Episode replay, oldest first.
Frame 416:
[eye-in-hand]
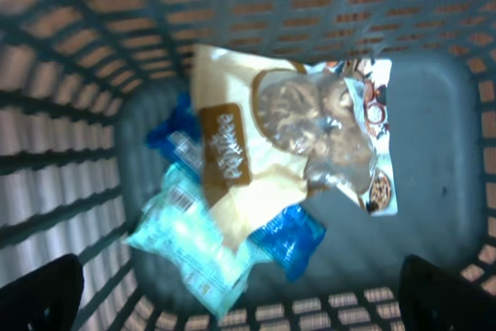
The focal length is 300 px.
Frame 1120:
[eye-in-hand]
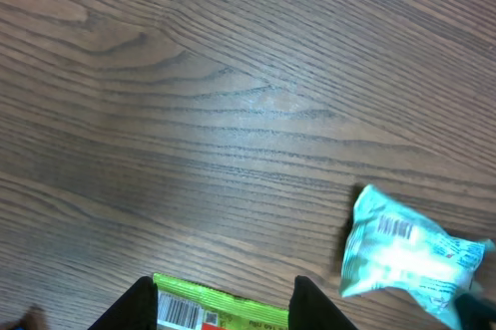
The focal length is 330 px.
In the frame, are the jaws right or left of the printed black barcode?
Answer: right
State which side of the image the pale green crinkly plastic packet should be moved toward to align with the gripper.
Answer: left
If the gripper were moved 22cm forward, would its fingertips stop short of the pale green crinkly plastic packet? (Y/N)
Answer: N
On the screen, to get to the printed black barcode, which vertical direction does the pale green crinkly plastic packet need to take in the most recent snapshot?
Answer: down
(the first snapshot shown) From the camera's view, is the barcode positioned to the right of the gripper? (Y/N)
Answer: N
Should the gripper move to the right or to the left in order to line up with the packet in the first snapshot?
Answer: left
